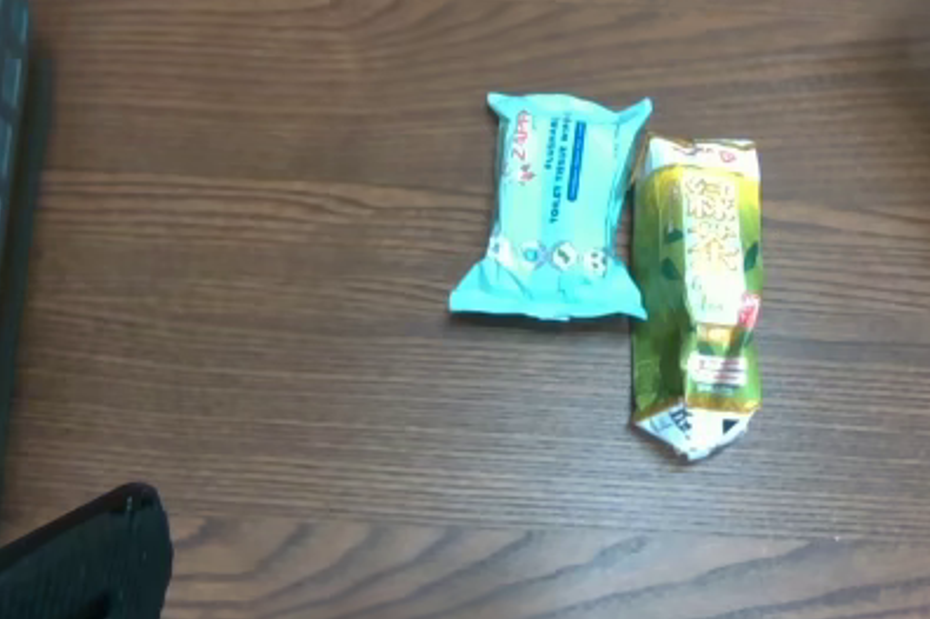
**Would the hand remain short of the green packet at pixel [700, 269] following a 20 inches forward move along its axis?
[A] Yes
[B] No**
B

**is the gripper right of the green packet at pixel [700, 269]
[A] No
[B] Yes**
A

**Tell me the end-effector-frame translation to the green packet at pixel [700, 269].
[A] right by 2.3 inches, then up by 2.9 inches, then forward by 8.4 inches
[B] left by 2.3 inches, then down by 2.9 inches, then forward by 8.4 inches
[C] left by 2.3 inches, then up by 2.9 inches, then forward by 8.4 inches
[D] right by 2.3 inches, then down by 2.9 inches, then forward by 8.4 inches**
D

